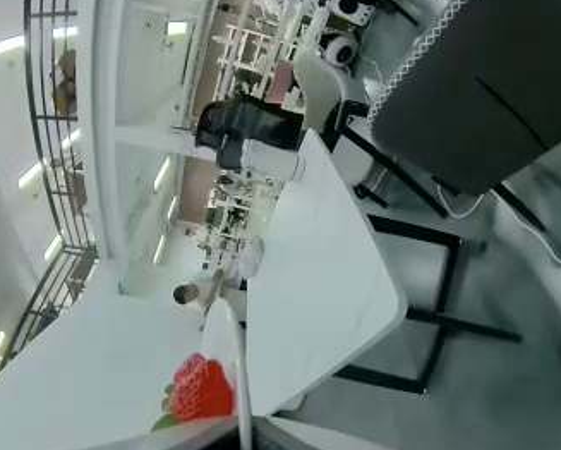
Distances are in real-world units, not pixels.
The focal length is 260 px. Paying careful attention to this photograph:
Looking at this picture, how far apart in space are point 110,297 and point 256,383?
2.304 meters

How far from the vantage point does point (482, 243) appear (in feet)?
3.147

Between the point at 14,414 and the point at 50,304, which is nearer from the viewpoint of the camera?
the point at 14,414

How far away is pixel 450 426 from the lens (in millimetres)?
728

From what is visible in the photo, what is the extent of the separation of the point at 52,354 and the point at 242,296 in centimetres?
186.8

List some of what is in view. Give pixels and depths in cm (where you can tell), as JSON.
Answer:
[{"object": "table", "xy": [335, 273], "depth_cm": 48.1}, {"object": "strawberry", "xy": [199, 387]}, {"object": "plate", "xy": [241, 428]}]

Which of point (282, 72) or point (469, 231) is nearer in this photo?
point (469, 231)

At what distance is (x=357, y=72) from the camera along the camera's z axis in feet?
8.403

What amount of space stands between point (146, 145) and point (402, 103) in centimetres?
355.8

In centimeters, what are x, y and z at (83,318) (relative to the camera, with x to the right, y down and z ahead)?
(-190.1, 82.2, 195.9)

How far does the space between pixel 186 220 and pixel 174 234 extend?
2.184 feet

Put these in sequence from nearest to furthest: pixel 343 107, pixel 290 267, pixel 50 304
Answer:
1. pixel 290 267
2. pixel 343 107
3. pixel 50 304

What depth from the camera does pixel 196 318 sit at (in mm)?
2462

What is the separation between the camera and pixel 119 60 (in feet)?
8.570

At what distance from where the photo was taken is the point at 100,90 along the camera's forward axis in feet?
8.843

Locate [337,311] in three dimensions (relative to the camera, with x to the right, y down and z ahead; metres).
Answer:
(0.102, 0.147, 0.435)

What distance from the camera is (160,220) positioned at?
712.1 cm

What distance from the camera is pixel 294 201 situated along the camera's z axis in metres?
0.846
